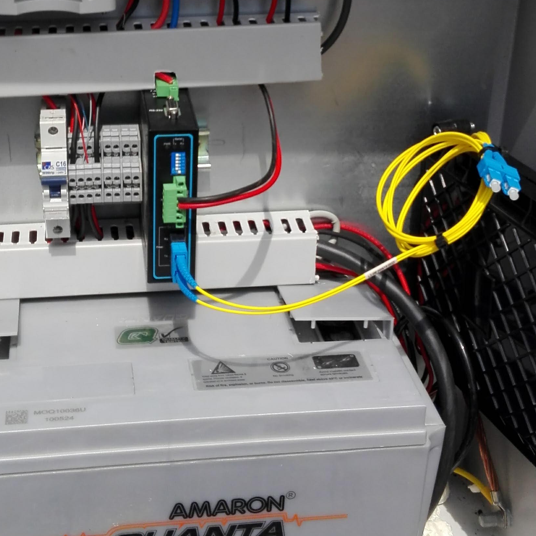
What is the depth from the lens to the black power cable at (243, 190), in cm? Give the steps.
Opposite edges: (266, 86), (182, 209)
Real size across the view: about 10.9 cm
Size in pixels = sqrt((266 - 182)^2 + (209 - 86)^2) = 149 px
Focal length: about 1060 px
Depth = focal length * real size / size in pixels = 1060 * 10.9 / 149 = 77.5 cm
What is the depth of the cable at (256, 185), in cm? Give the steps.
Opposite edges: (266, 85), (181, 209)
Real size across the view: about 10.9 cm
Size in pixels = sqrt((266 - 181)^2 + (209 - 85)^2) = 150 px
Depth = focal length * real size / size in pixels = 1060 * 10.9 / 150 = 77.0 cm
